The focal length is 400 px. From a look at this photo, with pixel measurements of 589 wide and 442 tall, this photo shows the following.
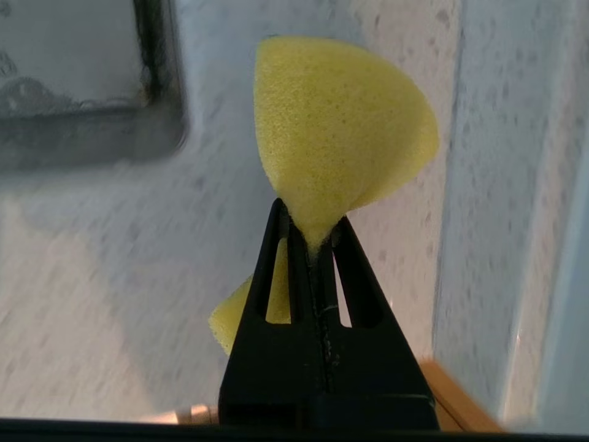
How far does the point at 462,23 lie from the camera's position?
0.136 metres

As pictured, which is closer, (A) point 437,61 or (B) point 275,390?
(B) point 275,390

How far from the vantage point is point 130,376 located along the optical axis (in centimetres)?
13.0

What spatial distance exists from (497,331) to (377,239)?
5.8 cm

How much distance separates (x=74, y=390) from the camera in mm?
125

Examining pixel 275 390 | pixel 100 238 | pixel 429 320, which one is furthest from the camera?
pixel 429 320

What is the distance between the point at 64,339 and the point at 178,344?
36mm

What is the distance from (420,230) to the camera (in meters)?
0.152

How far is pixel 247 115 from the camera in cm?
12.8

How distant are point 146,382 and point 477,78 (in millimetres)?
154

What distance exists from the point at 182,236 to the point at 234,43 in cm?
6.2

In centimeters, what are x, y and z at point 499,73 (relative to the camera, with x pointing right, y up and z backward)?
(6.6, 4.8, -13.1)

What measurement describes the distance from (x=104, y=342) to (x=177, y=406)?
0.120 feet

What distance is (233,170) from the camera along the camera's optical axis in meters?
0.130

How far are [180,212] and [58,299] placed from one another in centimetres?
4.6

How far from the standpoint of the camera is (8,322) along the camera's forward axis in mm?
114

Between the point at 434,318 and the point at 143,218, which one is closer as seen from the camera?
the point at 143,218

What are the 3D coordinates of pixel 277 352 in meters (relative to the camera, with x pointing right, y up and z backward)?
(-0.003, -0.026, -0.077)

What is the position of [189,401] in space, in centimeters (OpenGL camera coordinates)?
(-3.8, -6.5, -14.0)

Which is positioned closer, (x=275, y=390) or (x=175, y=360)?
(x=275, y=390)

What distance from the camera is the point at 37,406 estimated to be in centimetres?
12.3

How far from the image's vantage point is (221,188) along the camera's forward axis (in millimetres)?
130

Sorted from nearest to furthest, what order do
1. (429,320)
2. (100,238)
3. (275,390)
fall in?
(275,390)
(100,238)
(429,320)
